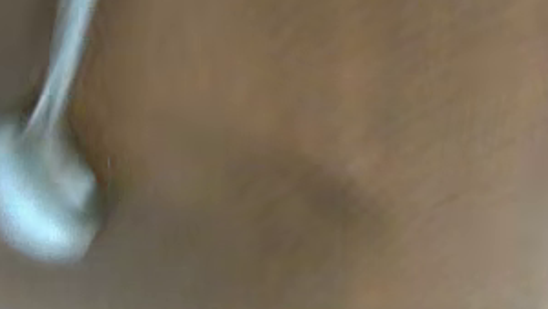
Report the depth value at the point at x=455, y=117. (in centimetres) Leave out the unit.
14.6
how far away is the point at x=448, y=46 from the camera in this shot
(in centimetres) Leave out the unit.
13.7
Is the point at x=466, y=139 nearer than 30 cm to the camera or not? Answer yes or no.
Yes.
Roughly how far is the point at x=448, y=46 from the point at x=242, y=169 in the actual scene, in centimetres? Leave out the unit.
6.9
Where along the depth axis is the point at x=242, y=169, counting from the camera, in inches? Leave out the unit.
6.8
